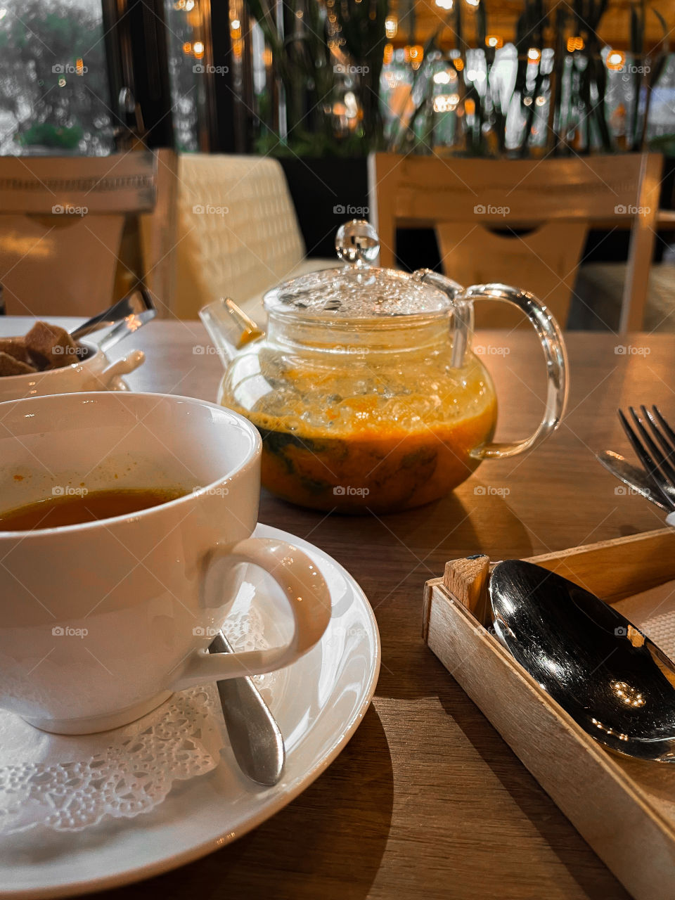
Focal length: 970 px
please estimate depth for the glass teapot
a. 0.22 metres
b. 1.05 metres
c. 2.27 metres
d. 0.48 metres
d

From this vantage point, how far off is the brown sugar cube at <50, 346>?
a. 0.24 metres
b. 0.50 metres
b

Could you figure out which of the teapot handle at <552, 362> and the point at <24, 701> is farther away?
a. the point at <24, 701>
b. the teapot handle at <552, 362>
b

depth check: the point at <181, 595> beyond the teapot lid?
a. No
b. Yes
a

